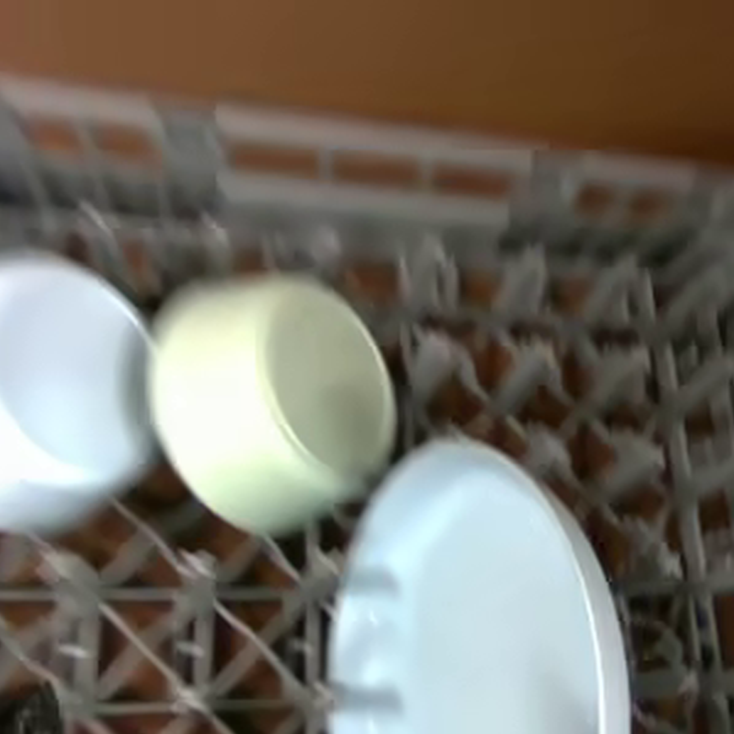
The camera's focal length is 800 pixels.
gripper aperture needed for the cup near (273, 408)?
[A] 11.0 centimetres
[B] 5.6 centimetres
A
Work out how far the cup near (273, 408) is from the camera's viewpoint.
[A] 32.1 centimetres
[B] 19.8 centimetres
A
